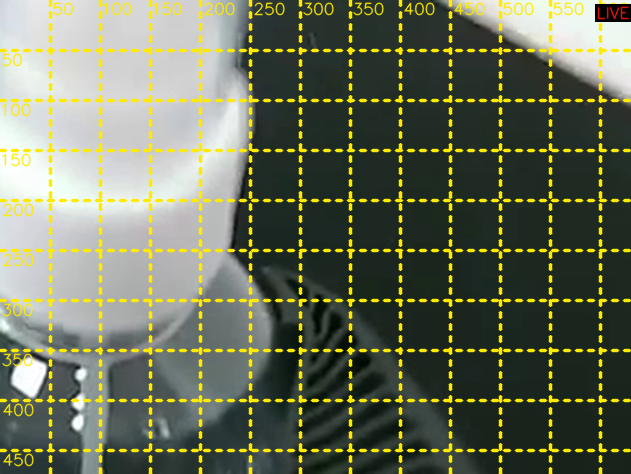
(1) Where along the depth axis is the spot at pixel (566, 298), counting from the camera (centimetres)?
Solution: 26.2 cm
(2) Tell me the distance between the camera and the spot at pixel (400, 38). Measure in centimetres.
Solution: 30.4 cm
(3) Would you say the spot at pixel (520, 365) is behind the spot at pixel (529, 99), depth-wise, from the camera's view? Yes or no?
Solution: No
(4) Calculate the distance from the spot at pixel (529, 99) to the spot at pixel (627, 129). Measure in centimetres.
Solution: 2.9 cm
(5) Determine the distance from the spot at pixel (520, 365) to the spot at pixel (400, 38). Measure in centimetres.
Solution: 10.9 cm
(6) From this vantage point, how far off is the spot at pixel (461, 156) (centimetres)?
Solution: 28.1 cm
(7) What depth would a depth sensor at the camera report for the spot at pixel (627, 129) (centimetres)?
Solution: 30.6 cm
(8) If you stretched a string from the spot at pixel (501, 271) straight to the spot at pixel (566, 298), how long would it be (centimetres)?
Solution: 1.7 cm
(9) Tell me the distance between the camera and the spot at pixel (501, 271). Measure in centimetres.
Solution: 26.1 cm
